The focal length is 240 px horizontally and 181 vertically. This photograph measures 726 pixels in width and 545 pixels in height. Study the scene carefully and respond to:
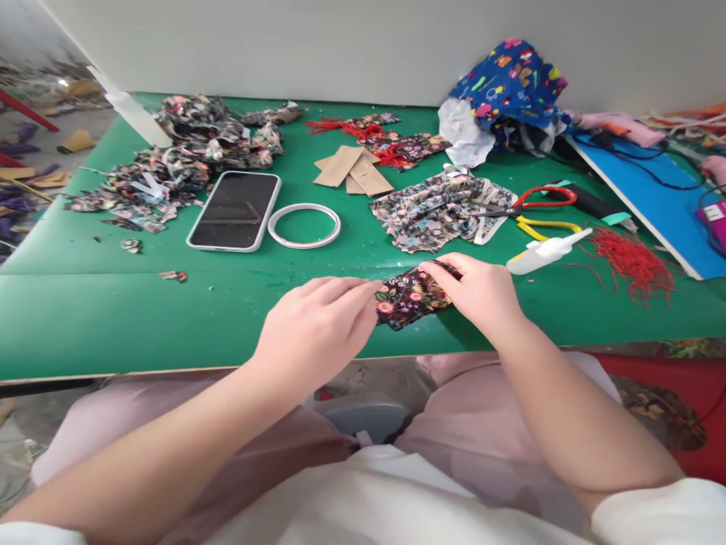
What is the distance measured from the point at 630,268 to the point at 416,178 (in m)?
0.336

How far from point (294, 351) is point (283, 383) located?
0.027 m

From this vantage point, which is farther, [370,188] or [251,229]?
[370,188]

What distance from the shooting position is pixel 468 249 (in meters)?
0.298

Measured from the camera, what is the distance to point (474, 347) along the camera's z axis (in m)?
0.238

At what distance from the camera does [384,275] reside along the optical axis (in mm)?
275

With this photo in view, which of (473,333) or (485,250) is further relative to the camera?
(485,250)

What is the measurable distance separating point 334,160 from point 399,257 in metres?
0.223

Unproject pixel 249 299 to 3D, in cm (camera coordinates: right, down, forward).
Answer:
(-11.7, 3.7, 25.8)

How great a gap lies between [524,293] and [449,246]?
118 millimetres

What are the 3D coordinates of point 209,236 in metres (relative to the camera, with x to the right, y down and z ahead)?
(-0.172, -0.054, 0.283)

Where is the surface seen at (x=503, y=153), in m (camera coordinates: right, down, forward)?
(0.247, -0.275, 0.398)

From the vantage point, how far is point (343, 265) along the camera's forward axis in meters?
0.283

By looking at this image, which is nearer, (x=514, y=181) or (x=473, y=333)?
(x=473, y=333)

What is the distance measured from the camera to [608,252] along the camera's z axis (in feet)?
0.982

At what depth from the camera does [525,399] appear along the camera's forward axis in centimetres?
20.6

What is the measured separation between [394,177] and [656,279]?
0.400 m

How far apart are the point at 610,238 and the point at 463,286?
0.288 meters

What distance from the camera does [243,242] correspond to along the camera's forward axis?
0.923 feet

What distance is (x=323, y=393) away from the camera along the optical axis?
2.755 feet

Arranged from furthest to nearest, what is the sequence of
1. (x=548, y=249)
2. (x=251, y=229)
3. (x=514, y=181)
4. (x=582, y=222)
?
(x=514, y=181)
(x=582, y=222)
(x=251, y=229)
(x=548, y=249)

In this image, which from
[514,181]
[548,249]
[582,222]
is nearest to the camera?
[548,249]

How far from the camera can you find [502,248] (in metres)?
0.303
